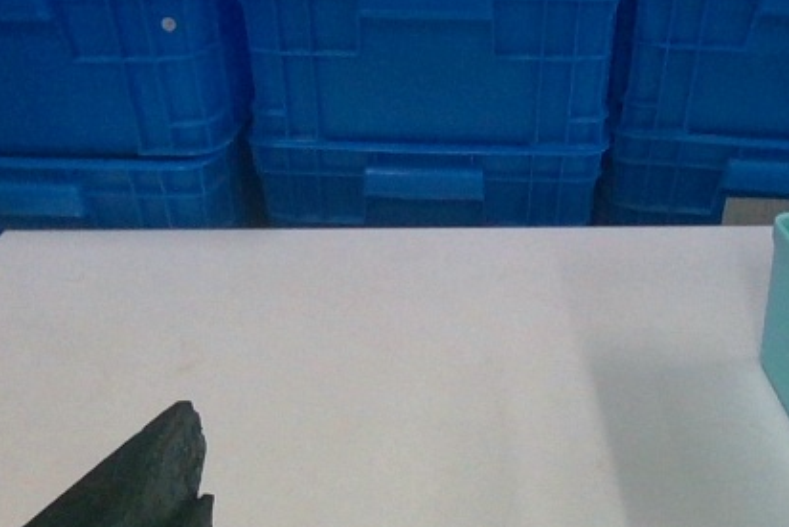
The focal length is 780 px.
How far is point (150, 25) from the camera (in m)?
0.561
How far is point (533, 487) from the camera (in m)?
0.401
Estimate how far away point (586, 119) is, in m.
0.643
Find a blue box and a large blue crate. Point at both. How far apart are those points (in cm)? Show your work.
Blue box: pixel (315, 184), depth ~ 67.4 cm
Large blue crate: pixel (472, 45), depth ~ 60.7 cm
Offset in the image plane ~ 17.1 cm
Depth offset = 67.4 - 60.7 = 6.7 cm
Total distance = sqrt(offset in the image plane**2 + depth offset**2) = sqrt(17.1**2 + 6.7**2) = 18.4 cm
